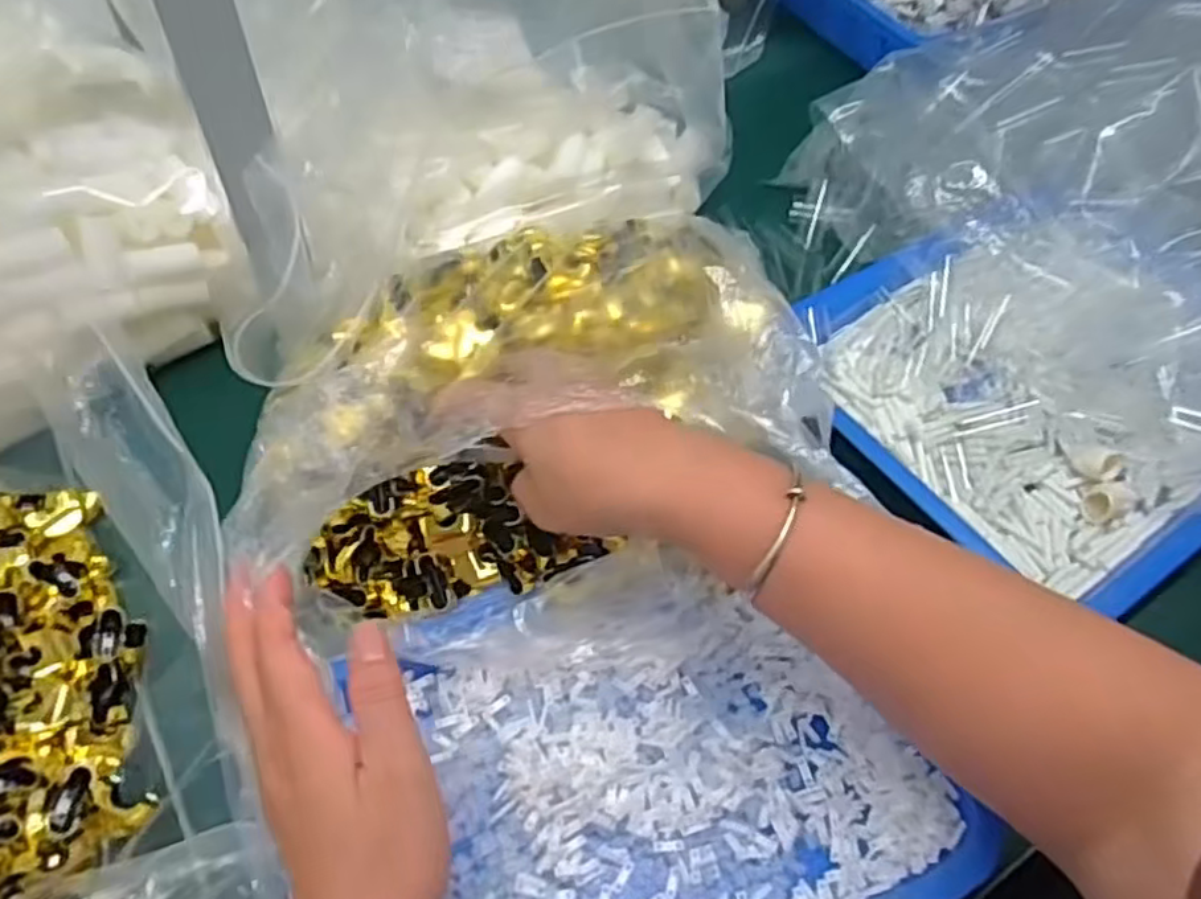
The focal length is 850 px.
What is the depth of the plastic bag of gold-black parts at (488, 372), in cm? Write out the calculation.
Edges: (244, 487), (859, 487)
Real span: about 33.0 cm
Span in pixels = 859 - 244 = 615 px
Distance from the camera = focal length * real span / span in pixels = 850 * 33.0 / 615 = 45.6 cm
